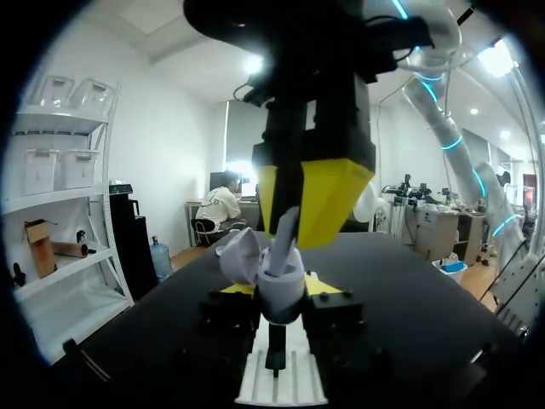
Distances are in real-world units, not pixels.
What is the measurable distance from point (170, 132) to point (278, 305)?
258.3 cm

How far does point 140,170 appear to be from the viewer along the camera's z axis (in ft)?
4.985

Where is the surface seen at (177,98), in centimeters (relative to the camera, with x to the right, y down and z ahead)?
(-147.2, -156.9, 188.7)

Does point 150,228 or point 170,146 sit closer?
point 150,228

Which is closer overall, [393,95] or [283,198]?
[283,198]

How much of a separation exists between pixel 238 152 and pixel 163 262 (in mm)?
2058

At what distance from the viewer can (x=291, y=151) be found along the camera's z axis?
78 mm

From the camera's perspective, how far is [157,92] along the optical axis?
1504 millimetres

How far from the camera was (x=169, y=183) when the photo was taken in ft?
6.611

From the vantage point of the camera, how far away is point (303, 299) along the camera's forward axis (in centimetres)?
8.6

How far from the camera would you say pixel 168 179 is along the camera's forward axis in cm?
197.9

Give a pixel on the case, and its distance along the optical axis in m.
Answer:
[285,296], 0.078 m

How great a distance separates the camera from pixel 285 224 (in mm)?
76

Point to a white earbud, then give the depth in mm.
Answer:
[285,239], 77 mm

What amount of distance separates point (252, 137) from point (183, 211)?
1.593 meters

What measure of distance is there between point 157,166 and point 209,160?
3.828 feet

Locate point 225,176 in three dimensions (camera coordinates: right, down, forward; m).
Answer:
(-0.711, -0.405, 2.200)

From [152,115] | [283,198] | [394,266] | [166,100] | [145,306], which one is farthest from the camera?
[166,100]

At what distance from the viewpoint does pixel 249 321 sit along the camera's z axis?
68 millimetres
